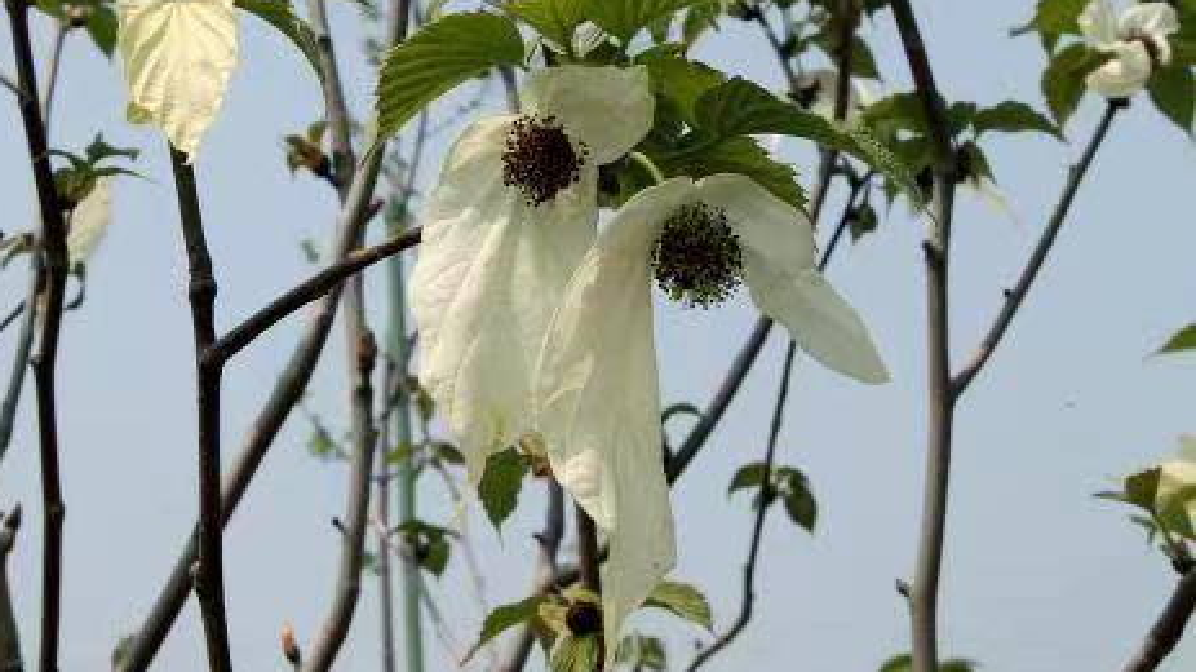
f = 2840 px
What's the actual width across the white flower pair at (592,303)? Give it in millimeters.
I'd estimate 123 millimeters.

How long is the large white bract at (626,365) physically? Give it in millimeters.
148 millimeters end to end.

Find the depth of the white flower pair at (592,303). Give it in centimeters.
About 85.2 centimeters.

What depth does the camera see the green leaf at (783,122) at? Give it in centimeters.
I'd say 85.1 centimeters.

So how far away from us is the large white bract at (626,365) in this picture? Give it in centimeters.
It's about 85.1 centimeters away.

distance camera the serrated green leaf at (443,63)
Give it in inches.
Roughly 35.0 inches from the viewpoint.

